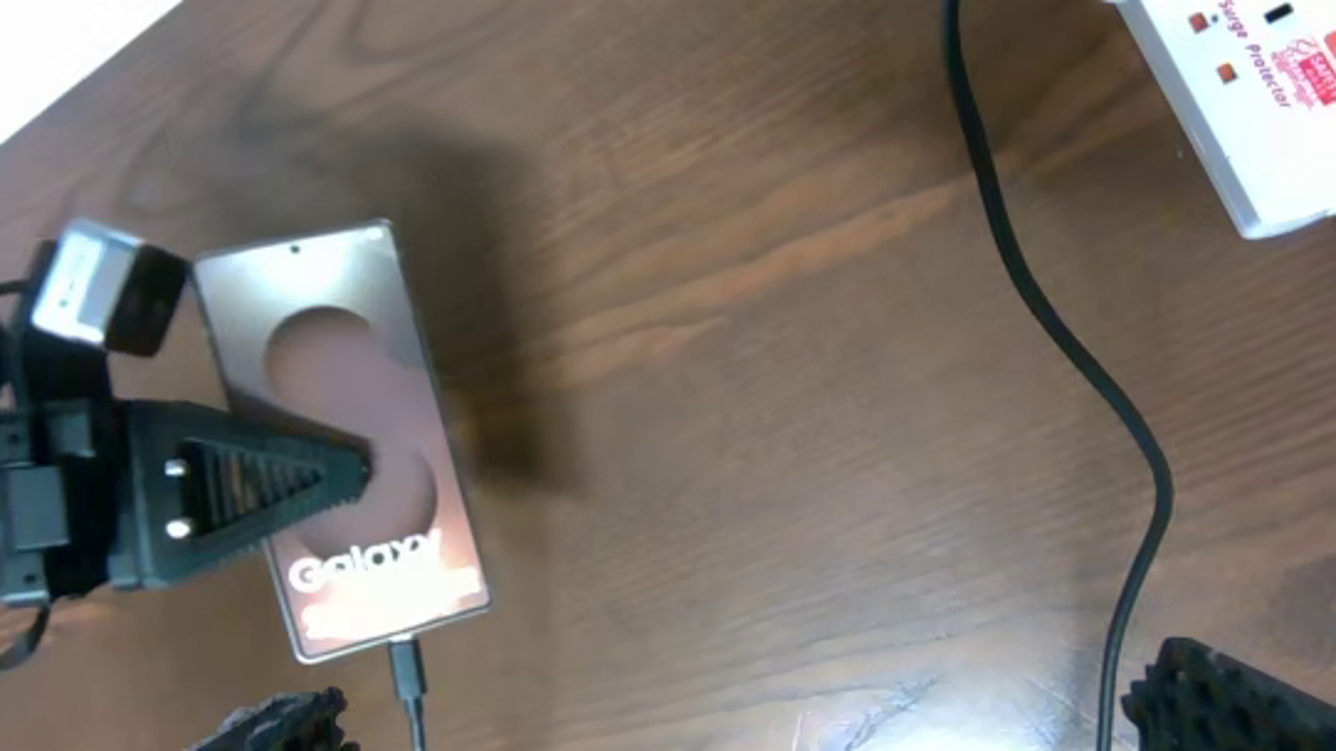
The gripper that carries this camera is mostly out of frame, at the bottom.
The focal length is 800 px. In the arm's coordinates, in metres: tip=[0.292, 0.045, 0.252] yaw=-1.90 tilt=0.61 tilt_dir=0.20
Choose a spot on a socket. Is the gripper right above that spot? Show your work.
Socket: at (1275, 87)
Where the gripper would land: (923, 577)
Gap right in the image ≈ 0.129 m
Gap up in the image ≈ 0.177 m
Image right, in the arm's axes = (cos(yaw), sin(yaw)) = (cos(-1.90), sin(-1.90)) = (-0.323, -0.946)
Image up, in the arm's axes = (-sin(yaw), cos(yaw)) = (0.946, -0.323)
Move = gap right · image right + gap up · image up = 0.129 · (-0.323, -0.946) + 0.177 · (0.946, -0.323) = (0.126, -0.179) m
Goal = tip + move = (0.292, 0.045) + (0.126, -0.179) = (0.418, -0.134) m
Distance to move = √(0.126² + (-0.179)²) = 0.219 m
Lined up (within 0.02 m)? 0.219 ≥ 0.02, so no
